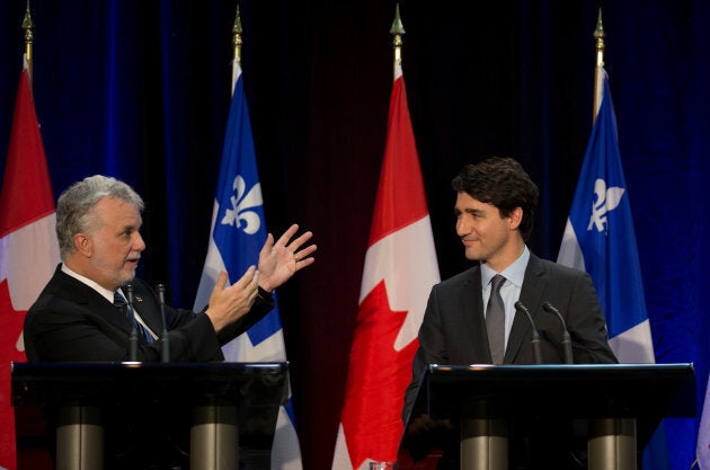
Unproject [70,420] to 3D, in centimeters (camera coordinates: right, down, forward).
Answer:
(-70, 46, 533)

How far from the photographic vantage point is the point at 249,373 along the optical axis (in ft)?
16.8

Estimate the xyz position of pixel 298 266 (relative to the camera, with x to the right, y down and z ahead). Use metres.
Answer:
(-0.20, 0.11, 7.48)

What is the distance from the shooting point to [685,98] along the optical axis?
33.3 feet

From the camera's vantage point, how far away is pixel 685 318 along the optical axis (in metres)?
10.1

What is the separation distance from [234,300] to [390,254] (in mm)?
2591

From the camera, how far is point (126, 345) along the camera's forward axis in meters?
6.53

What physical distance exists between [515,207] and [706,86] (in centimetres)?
300

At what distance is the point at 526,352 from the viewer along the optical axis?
6.87 meters

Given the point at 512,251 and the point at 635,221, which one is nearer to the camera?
the point at 512,251

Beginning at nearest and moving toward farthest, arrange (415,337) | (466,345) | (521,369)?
(521,369), (466,345), (415,337)

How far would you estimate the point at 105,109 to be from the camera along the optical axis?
10.1 metres

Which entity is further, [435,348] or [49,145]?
[49,145]

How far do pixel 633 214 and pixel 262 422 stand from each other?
195 inches

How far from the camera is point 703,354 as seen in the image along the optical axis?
10.1 meters

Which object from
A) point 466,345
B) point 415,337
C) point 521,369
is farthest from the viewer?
point 415,337

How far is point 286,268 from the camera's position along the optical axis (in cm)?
746

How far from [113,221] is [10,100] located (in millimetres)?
3411

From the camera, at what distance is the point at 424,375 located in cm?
511

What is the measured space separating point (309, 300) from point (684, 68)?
210 cm

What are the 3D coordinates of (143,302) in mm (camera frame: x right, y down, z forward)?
(-709, 227, 7227)

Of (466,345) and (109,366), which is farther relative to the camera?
(466,345)

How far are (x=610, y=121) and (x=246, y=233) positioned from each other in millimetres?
1684
